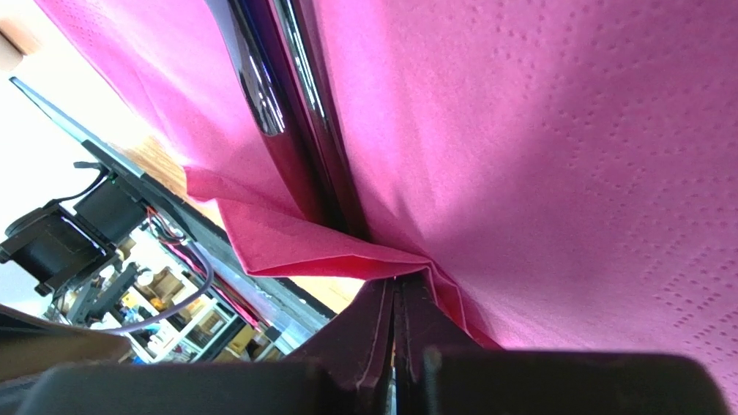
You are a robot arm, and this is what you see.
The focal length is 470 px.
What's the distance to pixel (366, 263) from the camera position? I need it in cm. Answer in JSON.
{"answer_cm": 12.9}
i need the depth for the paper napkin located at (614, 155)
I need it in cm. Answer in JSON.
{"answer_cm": 6.0}
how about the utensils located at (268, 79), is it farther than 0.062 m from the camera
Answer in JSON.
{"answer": true}
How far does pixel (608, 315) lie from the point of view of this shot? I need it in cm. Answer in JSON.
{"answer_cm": 9.0}
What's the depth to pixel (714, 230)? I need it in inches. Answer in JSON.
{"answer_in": 2.3}
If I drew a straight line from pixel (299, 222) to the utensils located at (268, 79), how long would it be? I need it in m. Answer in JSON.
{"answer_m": 0.048}
